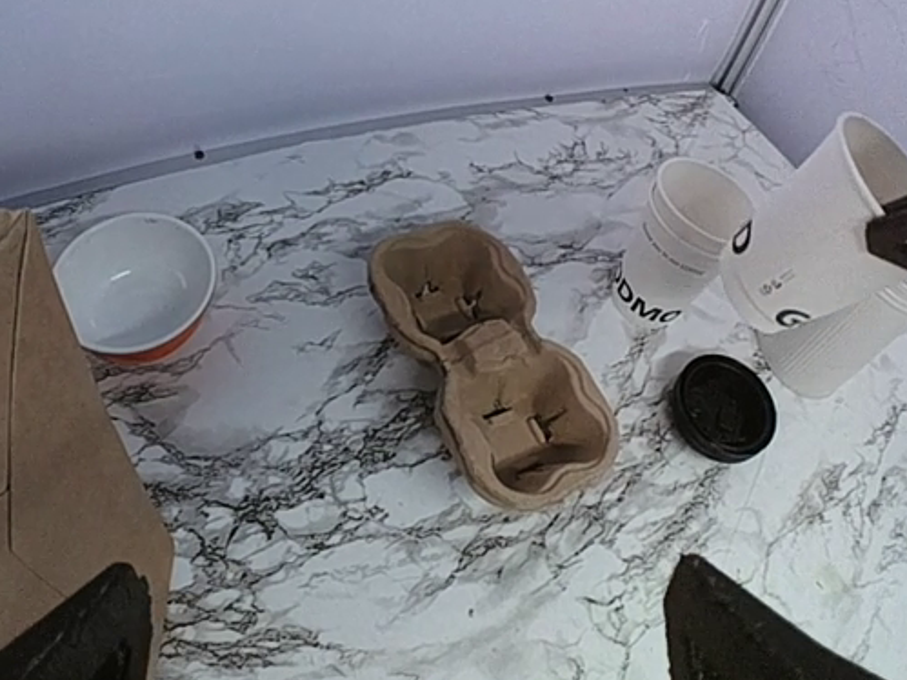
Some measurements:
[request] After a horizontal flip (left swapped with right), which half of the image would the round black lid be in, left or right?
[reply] left
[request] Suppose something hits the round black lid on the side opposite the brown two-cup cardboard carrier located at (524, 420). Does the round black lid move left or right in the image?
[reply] left
